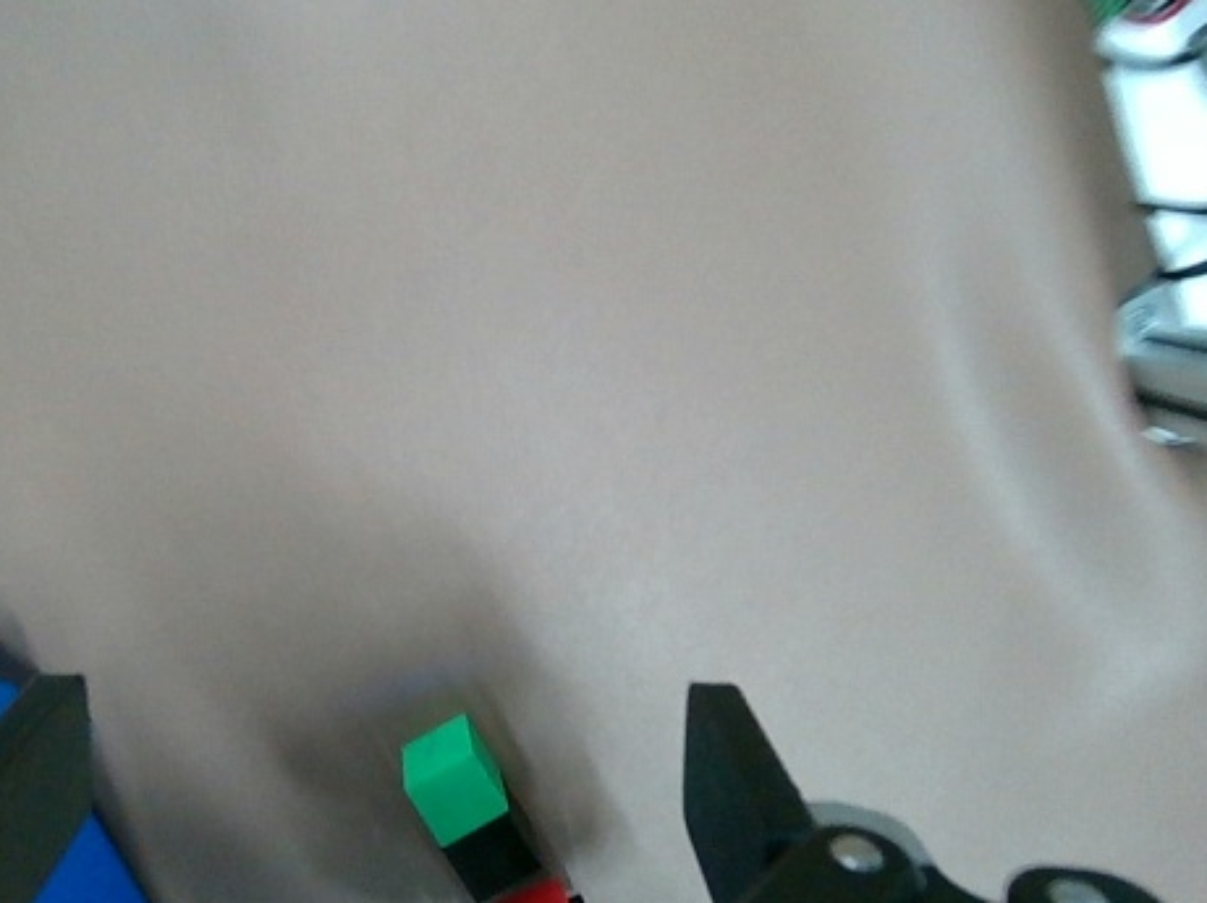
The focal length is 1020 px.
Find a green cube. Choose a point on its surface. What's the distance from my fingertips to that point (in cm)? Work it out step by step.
Where the fingertips would meet: pixel (389, 745), depth: about 16.4 cm
Green cube: pixel (454, 783), depth: about 43.8 cm
Forward = object depth - fingertip depth = 43.8 - 16.4 = 27.4 cm
Right of the fingertips: about 1.1 cm
Down from the fingertips: about 12.0 cm
Distance = sqrt(forward^2 + right^2 + down^2) = sqrt(27.4^2 + 1.1^2 + 12.0^2) = 29.9 cm
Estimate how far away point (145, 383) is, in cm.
43.6
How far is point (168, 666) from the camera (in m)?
0.458
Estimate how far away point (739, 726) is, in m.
0.133
